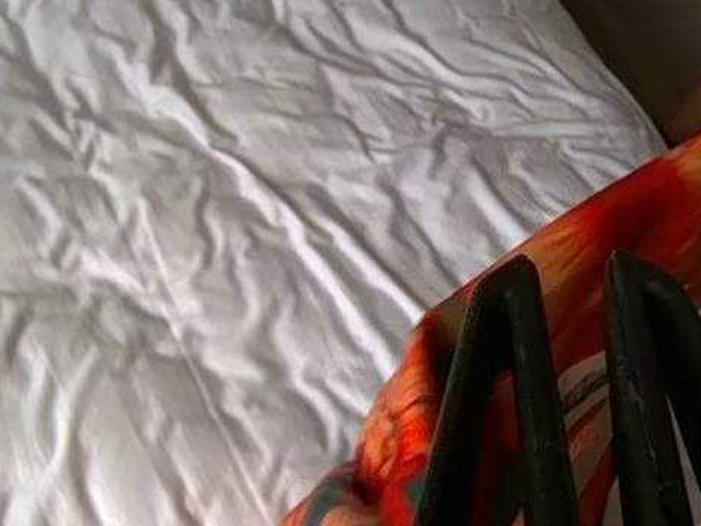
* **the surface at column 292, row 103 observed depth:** 38.8 inches
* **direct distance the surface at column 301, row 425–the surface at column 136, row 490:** 5.4 inches
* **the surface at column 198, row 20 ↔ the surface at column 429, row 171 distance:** 11.0 inches
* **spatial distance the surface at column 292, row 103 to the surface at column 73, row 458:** 16.0 inches
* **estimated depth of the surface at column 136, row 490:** 29.8 inches
